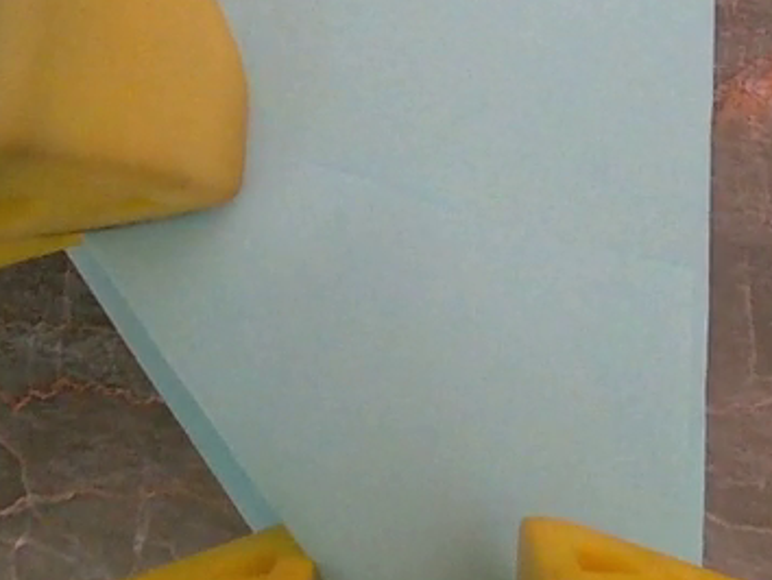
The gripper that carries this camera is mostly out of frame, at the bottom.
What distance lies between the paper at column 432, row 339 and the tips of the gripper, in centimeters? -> 2.4
